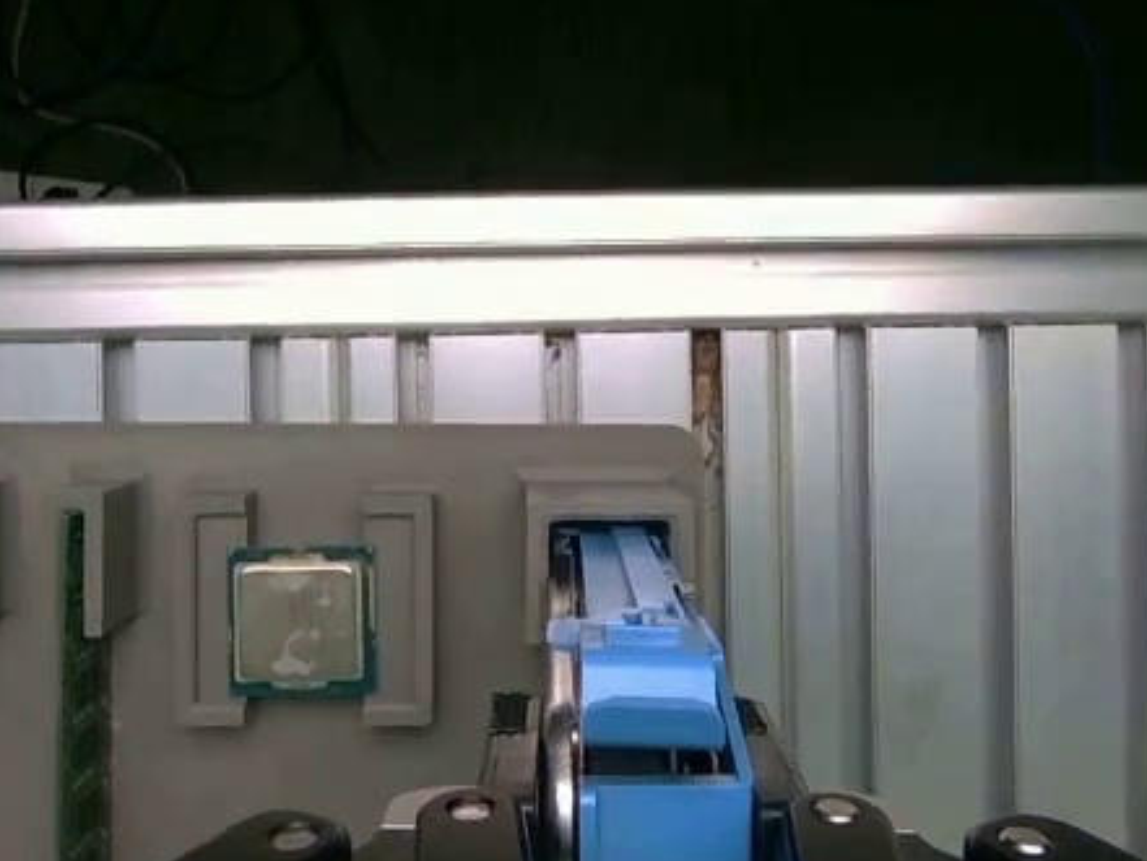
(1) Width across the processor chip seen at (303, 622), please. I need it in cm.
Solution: About 3.6 cm across.
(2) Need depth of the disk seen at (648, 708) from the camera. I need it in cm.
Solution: It's roughly 12.9 cm from the lens.
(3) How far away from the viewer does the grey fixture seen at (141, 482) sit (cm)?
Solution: Roughly 26.5 cm.
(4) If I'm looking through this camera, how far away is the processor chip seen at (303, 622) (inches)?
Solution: Roughly 10.1 in from the viewpoint.
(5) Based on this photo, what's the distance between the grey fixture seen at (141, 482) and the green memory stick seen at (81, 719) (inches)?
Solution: approx 2.3 in
